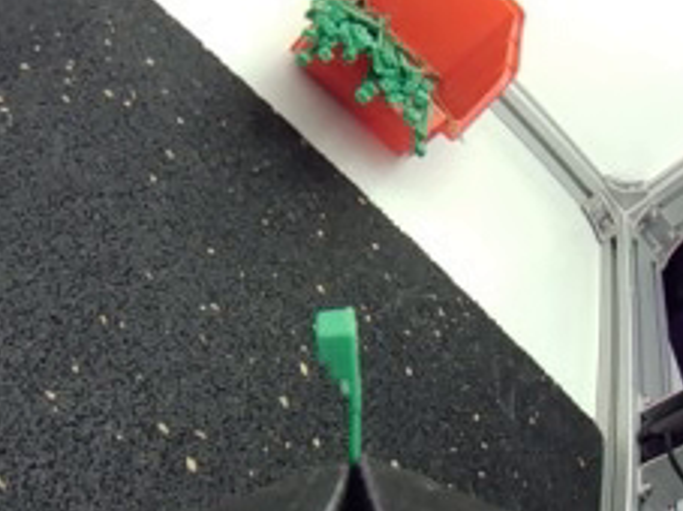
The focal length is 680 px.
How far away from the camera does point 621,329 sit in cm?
62.1

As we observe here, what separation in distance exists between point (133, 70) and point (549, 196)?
1.658 ft

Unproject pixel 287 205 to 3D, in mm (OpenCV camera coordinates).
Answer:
(-33, -31, 419)

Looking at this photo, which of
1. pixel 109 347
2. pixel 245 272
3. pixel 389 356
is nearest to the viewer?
pixel 109 347

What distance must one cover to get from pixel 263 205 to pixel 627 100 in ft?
1.82

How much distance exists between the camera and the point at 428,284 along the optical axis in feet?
1.54

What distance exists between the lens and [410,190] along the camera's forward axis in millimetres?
542

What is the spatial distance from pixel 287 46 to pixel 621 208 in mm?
473

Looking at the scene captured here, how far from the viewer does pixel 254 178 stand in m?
0.41

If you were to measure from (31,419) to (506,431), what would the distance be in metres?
0.31

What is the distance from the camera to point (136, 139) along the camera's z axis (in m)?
0.36

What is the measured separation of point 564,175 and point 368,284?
18.30 inches

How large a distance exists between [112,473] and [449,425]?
0.22 metres

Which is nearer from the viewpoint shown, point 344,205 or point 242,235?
point 242,235

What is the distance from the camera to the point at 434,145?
61.8 cm

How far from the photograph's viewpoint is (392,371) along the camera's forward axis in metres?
0.40

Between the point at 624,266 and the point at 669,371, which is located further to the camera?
the point at 624,266

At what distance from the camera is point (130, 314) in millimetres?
301

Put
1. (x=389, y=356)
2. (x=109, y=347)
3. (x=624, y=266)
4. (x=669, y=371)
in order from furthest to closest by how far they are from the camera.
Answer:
(x=624, y=266), (x=669, y=371), (x=389, y=356), (x=109, y=347)

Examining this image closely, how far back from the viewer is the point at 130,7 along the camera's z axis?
0.42 metres

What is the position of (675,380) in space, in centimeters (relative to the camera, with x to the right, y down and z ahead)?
(35.8, 13.1, 66.1)

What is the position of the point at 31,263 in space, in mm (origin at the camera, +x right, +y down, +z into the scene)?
(-137, 2, 281)

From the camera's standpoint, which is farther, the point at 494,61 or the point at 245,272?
the point at 494,61
